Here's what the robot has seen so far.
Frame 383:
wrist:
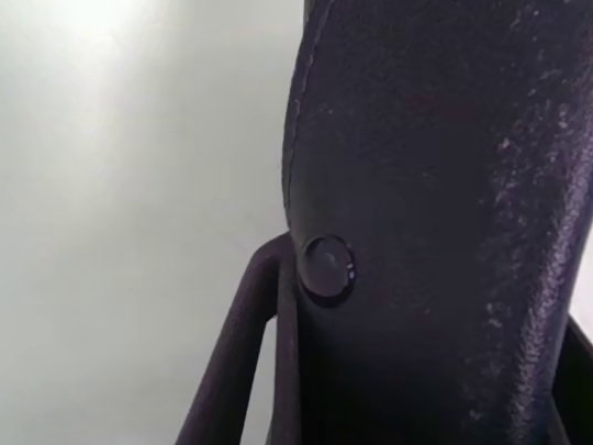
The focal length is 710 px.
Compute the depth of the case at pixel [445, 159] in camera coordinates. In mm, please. 78
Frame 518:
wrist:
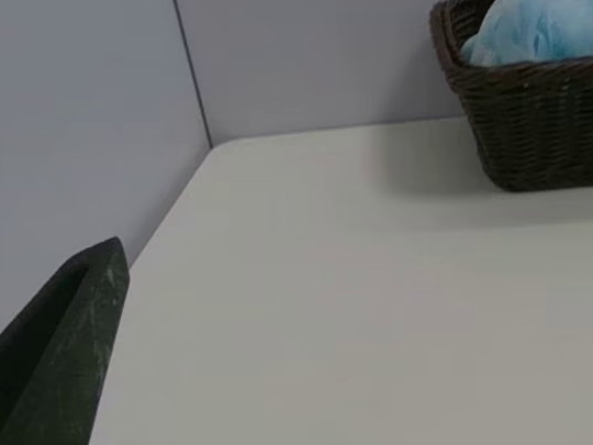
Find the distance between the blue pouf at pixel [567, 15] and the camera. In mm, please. 440
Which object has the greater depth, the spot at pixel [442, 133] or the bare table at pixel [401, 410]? spot at pixel [442, 133]
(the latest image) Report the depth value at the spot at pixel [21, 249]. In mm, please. 401
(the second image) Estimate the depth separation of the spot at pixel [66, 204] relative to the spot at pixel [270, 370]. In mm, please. 78
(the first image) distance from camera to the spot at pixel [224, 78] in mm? 218
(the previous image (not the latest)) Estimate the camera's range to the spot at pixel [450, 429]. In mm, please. 81
